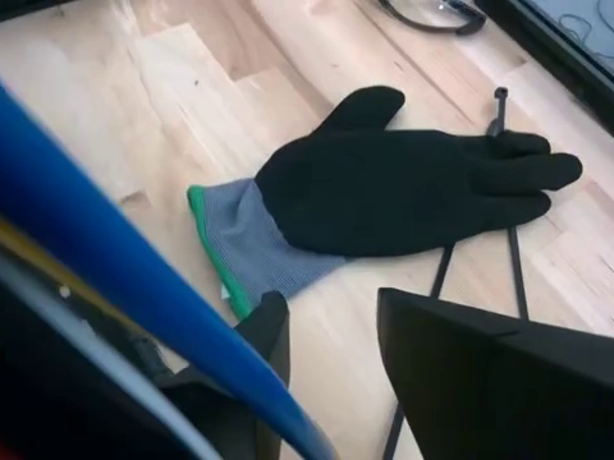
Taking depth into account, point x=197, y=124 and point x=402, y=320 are 21.0 centimetres apart.
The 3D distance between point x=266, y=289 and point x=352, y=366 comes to 5.8 centimetres.
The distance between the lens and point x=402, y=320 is 8.6 centimetres.
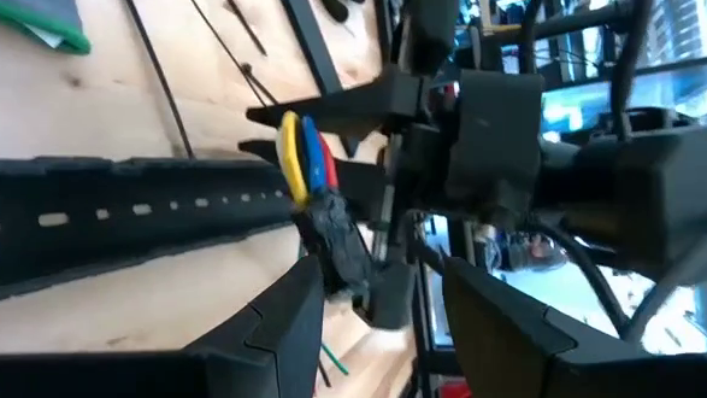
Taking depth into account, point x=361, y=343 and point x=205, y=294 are 29.9 centimetres apart.
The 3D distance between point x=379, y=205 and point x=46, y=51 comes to 18.9 centimetres.
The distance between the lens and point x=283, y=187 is 38.9 centimetres.
